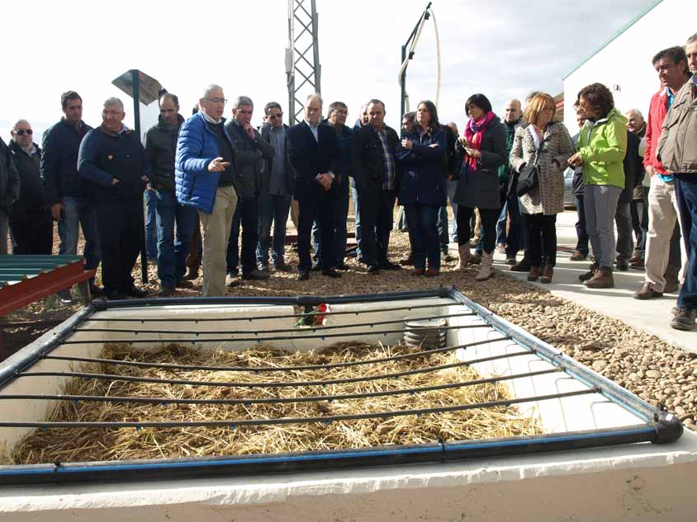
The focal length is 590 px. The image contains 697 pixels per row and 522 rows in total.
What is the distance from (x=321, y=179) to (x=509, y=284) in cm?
225

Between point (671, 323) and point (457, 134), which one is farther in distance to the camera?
point (457, 134)

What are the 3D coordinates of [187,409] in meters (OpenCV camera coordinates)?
(-0.79, 0.73, 2.85)

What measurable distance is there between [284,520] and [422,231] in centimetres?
510

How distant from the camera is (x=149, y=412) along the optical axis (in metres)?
2.82

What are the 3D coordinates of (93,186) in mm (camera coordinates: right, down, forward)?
(-2494, -728, 5719)

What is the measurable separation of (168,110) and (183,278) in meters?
1.80

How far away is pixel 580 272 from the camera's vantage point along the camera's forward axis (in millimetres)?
6602

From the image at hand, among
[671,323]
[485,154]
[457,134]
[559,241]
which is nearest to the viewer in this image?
[671,323]

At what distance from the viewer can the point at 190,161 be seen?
495 centimetres

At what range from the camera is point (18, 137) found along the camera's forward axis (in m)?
6.41

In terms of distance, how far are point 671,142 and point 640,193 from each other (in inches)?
132

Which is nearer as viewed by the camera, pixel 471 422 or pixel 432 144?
pixel 471 422

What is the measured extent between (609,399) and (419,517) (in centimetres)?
96

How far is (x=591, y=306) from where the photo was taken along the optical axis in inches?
194

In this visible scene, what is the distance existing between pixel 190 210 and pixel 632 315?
13.8ft

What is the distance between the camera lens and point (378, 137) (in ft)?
21.6

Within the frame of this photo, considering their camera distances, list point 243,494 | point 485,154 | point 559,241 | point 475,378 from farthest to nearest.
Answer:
point 559,241, point 485,154, point 475,378, point 243,494

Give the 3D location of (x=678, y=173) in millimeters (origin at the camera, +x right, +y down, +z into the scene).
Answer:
(2228, -591, 3971)

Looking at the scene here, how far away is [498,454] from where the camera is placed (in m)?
1.77

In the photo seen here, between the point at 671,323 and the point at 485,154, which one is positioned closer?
the point at 671,323

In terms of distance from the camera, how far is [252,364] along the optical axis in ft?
11.5

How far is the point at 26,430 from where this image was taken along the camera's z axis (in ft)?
8.46
